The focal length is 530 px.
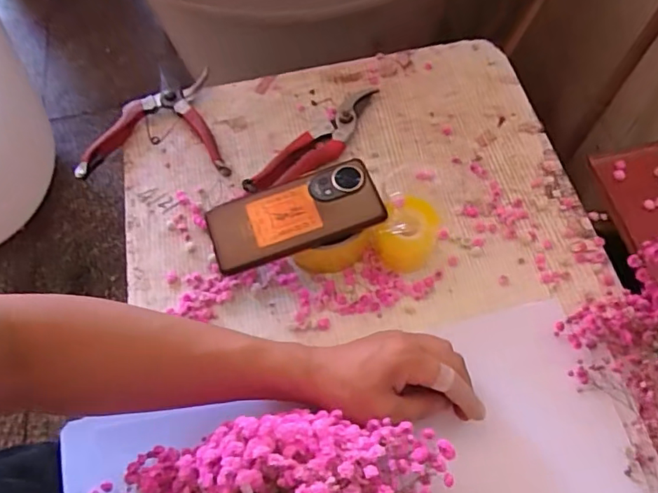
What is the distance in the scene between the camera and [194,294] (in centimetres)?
52.3

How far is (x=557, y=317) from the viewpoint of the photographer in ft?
1.598

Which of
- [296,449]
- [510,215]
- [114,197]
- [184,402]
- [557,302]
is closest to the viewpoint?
[296,449]

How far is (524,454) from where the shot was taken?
0.444m

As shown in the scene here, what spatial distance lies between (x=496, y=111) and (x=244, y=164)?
299mm

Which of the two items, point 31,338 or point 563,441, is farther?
point 563,441

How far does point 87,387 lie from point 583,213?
0.490 m

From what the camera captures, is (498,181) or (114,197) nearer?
(498,181)

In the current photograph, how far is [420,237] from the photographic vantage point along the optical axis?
1.600ft

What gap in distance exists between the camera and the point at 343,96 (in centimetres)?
64.1

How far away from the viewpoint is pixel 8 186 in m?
1.277

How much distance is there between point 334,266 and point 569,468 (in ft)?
0.871

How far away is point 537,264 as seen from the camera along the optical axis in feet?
1.714

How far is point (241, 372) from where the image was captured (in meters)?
0.413

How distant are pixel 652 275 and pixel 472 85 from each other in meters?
0.297

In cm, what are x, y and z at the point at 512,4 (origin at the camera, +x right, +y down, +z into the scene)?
(29.5, -38.9, 84.8)

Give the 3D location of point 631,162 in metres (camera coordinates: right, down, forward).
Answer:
(0.324, -0.090, 0.564)

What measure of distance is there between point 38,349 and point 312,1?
1.953 feet

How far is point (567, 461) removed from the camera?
1.426 ft

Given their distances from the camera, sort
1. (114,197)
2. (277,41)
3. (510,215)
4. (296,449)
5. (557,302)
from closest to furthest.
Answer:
(296,449) → (557,302) → (510,215) → (277,41) → (114,197)

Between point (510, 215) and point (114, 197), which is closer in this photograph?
point (510, 215)

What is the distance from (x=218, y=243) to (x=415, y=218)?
188 mm

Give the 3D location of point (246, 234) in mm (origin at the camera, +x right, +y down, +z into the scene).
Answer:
(-78, -11, 496)
